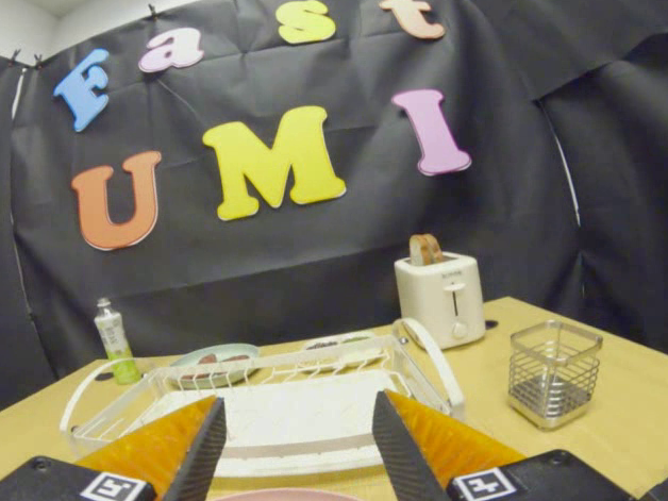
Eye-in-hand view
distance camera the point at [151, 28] I'd estimate 31.9 in.
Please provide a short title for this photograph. Robot Gripper Facing a Kitchen Tabletop
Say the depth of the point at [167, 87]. I'd say 32.9 in.
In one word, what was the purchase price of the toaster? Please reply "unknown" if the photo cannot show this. Unknown
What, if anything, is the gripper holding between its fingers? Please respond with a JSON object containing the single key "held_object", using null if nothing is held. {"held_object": null}
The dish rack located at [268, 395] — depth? 18.2 in or so.
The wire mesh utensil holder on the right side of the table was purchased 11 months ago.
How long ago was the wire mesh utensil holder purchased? 11 months ago
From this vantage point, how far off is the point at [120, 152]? Depth: 32.6 in.
